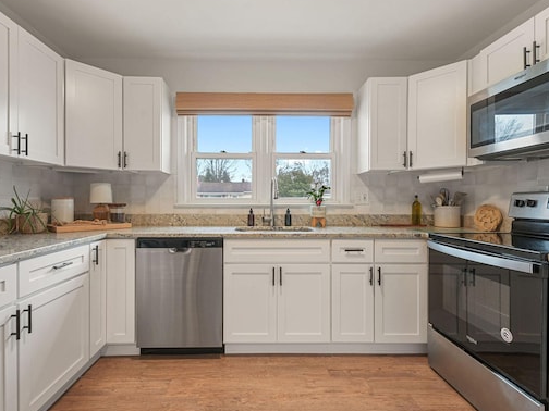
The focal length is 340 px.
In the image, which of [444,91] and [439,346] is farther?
[444,91]

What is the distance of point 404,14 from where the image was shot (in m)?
2.48

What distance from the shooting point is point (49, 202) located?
8.84 ft

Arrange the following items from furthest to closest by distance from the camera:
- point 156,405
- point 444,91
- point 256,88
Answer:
1. point 256,88
2. point 444,91
3. point 156,405

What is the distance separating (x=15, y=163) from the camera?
7.52 feet

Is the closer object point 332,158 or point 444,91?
point 444,91

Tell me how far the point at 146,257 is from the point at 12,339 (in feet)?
3.32

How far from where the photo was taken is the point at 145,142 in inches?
107

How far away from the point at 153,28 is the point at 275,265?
2.03 meters

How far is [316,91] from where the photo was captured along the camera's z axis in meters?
3.16

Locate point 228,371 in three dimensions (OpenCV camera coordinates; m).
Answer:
(-0.32, 1.12, 2.22)

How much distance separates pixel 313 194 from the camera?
3.03m

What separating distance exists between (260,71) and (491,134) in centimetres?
192

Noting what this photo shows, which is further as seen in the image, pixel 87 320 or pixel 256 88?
pixel 256 88

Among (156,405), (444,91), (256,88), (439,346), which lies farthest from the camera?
(256,88)

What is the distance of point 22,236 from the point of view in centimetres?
208

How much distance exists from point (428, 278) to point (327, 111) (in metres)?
1.64

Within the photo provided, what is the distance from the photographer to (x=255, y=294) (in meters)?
2.45

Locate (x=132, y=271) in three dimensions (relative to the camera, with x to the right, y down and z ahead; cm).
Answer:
(-103, 48, 235)

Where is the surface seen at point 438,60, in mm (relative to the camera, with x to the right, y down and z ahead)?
(1495, -1331, 3216)

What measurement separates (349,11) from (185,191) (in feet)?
6.42

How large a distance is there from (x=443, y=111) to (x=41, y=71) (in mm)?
2855

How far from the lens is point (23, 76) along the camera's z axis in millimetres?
1964
